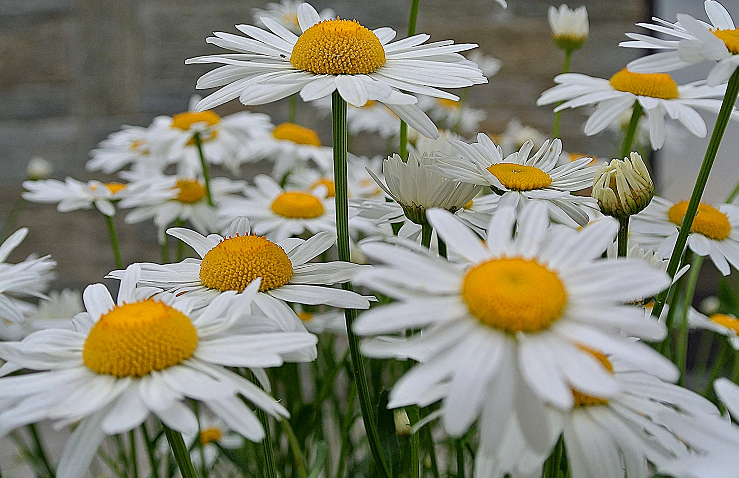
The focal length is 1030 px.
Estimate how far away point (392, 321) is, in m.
0.20
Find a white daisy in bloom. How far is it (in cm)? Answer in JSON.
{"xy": [509, 320], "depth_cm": 20.5}
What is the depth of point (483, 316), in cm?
20.7
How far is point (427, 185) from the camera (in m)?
0.28
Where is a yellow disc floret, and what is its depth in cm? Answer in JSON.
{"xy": [140, 340], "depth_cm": 23.0}
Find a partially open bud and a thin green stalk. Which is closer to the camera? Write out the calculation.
Partially open bud: at (623, 187), depth ≈ 27.0 cm
Thin green stalk: at (684, 318), depth ≈ 36.6 cm
Compare the depths: 27.0 < 36.6
Closer: partially open bud
